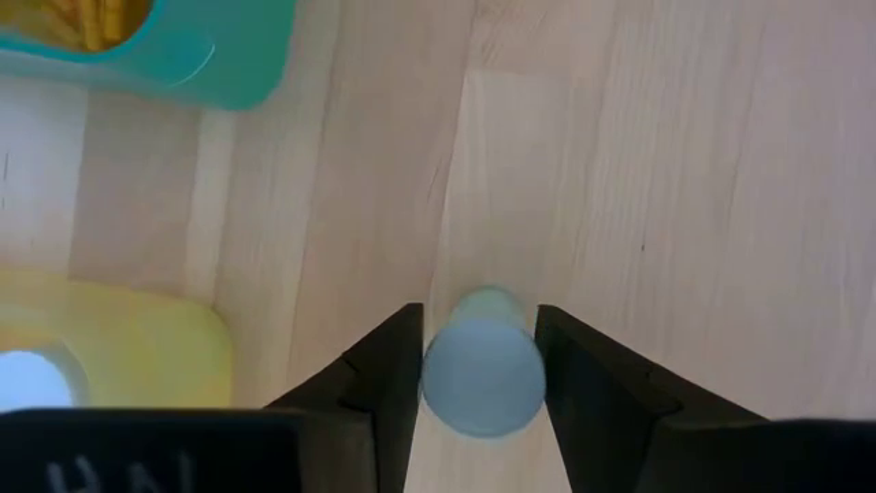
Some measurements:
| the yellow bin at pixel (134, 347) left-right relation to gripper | Left. |
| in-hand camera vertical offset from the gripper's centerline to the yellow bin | Down: 0.8 centimeters. |
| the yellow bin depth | 11.5 centimeters. |
